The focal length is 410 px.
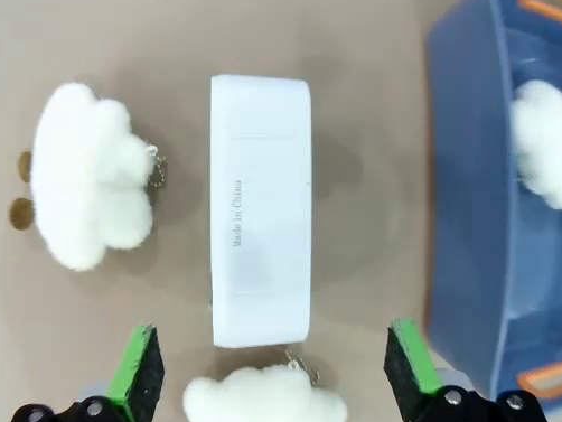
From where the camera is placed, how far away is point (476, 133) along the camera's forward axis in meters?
0.21

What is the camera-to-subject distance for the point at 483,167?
207 millimetres

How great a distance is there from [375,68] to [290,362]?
20.9 centimetres

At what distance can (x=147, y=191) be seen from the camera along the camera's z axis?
0.25 meters

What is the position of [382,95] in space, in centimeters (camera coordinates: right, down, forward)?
(7.1, -8.1, 27.1)

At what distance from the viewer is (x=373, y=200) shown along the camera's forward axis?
273mm

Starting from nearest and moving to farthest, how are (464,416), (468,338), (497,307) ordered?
(464,416), (497,307), (468,338)

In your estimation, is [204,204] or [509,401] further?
[204,204]

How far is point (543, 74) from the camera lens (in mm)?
287

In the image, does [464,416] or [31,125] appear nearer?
[464,416]

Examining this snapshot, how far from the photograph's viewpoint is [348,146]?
268 mm

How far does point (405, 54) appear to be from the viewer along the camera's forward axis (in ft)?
0.90

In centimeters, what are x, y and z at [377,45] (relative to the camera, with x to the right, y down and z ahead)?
(6.9, -11.9, 26.9)

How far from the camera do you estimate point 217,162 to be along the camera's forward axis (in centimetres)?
18.7

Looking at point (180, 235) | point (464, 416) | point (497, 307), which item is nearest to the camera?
point (464, 416)

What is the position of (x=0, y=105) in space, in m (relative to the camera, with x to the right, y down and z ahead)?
(-0.193, -0.074, 0.227)

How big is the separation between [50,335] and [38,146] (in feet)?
0.43

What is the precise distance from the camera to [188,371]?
25.7 cm

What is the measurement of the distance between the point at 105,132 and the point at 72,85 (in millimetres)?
39

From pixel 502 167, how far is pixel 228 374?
0.21m

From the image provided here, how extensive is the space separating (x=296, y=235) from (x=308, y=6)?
169 millimetres

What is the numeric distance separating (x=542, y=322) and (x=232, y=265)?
28.6 centimetres

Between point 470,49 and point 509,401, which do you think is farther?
point 470,49
